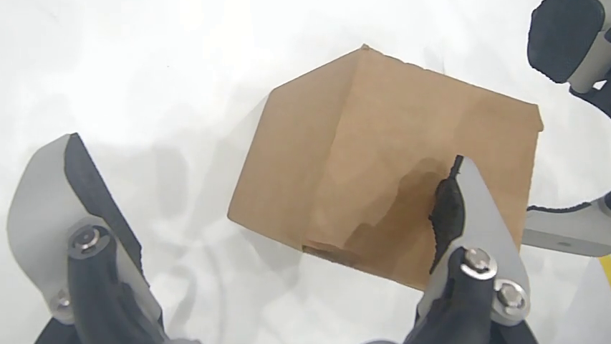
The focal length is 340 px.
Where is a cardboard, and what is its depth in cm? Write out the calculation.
Location: (353, 147)
Edges: (359, 269), (429, 70)
Span in the image = √((429 − 359)² + (269 − 70)²) = 211 px
Actual span ≈ 8.0 cm
Depth = focal length × actual span ÷ span in the image = 340 × 8.0 ÷ 211 = 12.9 cm
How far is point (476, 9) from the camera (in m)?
0.307
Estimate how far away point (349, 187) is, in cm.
12.4
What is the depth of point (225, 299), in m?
0.181
